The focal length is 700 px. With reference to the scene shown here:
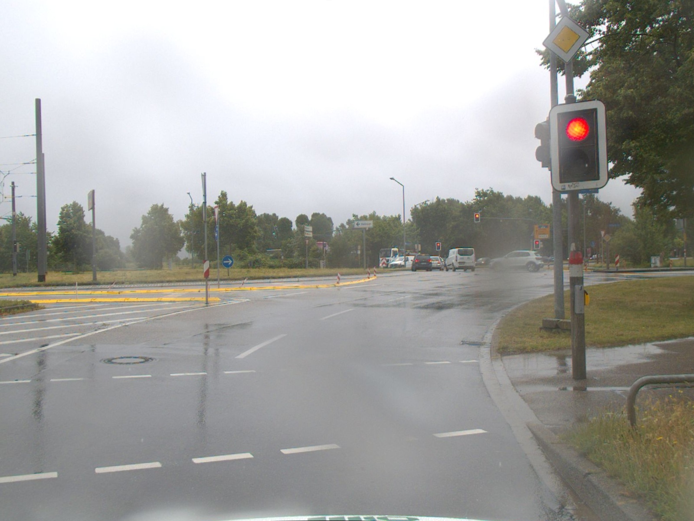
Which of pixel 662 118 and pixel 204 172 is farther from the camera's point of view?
pixel 204 172

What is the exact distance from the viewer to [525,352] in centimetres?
1083

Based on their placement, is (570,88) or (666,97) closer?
(570,88)

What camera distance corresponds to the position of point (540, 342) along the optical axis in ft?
36.9

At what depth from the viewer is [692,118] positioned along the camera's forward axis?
49.1ft

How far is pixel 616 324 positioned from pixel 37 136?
96.4 feet

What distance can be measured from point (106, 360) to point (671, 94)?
526 inches

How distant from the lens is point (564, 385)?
8242 millimetres

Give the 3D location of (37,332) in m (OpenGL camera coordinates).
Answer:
(-5.90, -1.31, -13.22)

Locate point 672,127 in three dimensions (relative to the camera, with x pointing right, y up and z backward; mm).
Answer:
(7234, 2803, -15775)

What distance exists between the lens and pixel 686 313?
16.6 m

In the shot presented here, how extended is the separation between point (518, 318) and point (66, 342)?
29.3 feet

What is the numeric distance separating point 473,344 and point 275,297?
11.9 meters

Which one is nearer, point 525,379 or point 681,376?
point 681,376

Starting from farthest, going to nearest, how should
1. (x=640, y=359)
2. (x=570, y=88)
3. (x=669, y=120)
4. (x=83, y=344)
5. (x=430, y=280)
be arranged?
(x=430, y=280) → (x=669, y=120) → (x=83, y=344) → (x=640, y=359) → (x=570, y=88)

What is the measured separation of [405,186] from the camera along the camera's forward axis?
149 ft

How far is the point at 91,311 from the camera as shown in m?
18.2

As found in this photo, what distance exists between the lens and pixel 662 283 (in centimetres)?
2806

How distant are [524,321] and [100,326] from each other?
867 cm

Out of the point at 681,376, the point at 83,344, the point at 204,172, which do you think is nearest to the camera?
the point at 681,376

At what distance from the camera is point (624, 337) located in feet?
38.7

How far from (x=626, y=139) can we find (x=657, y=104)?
4.87 ft

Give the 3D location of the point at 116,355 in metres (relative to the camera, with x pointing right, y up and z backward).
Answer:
(-3.41, -1.34, -10.28)
